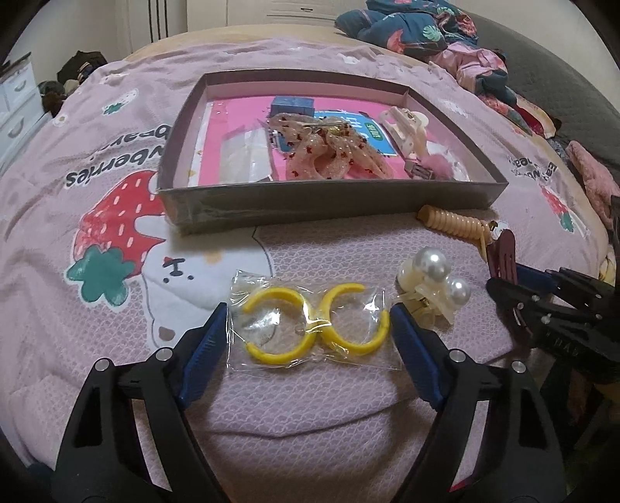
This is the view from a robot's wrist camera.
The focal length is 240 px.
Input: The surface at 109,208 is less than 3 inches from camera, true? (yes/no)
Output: No
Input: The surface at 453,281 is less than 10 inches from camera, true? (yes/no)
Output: Yes
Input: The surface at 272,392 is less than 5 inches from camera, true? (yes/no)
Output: Yes
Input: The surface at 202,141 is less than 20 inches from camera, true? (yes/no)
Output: Yes
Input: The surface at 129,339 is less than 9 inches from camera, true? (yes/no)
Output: Yes
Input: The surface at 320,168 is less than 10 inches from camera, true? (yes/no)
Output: Yes
